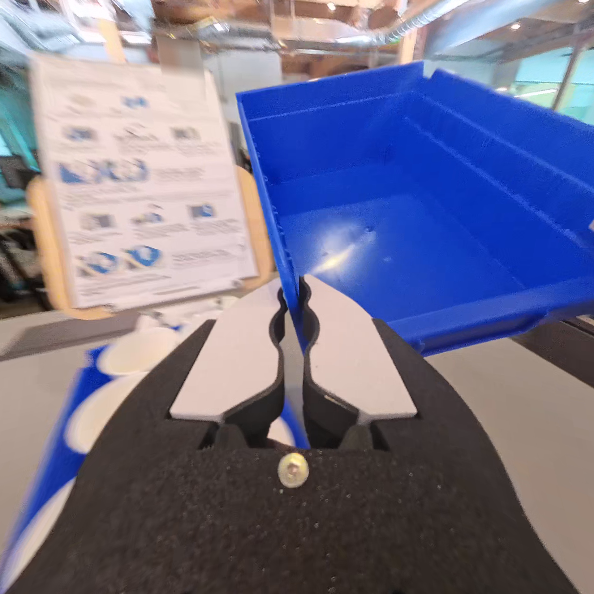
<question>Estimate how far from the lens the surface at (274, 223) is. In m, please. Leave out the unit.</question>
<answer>0.132</answer>
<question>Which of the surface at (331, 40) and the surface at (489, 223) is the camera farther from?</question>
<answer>surface at (331, 40)</answer>
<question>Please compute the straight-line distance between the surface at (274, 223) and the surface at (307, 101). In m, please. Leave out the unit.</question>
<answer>0.228</answer>
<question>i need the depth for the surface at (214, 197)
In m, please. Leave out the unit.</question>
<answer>0.449</answer>
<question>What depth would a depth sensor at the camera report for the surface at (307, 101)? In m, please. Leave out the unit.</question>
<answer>0.275</answer>
